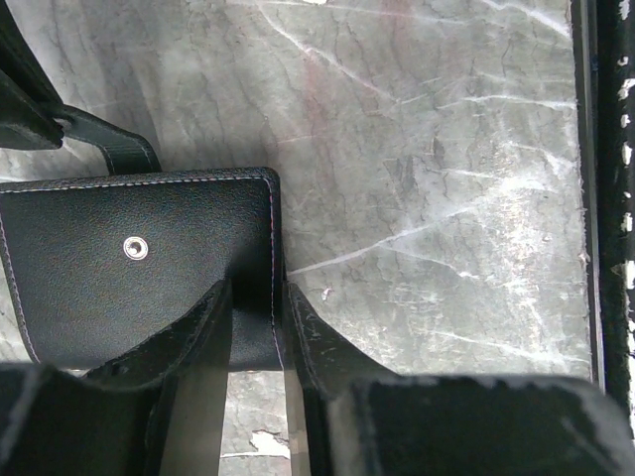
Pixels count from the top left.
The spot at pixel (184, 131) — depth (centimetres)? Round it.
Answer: About 15 centimetres
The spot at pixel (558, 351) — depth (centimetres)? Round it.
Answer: About 16 centimetres
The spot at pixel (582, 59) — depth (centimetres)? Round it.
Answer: About 14 centimetres
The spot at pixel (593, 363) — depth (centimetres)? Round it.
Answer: About 16 centimetres
